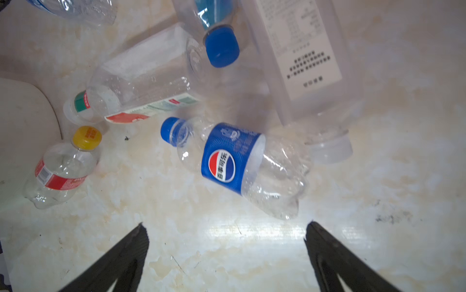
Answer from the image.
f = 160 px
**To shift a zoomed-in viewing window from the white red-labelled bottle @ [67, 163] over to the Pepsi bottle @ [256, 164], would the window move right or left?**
right

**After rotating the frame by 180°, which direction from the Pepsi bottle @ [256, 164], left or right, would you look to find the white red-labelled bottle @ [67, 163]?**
right

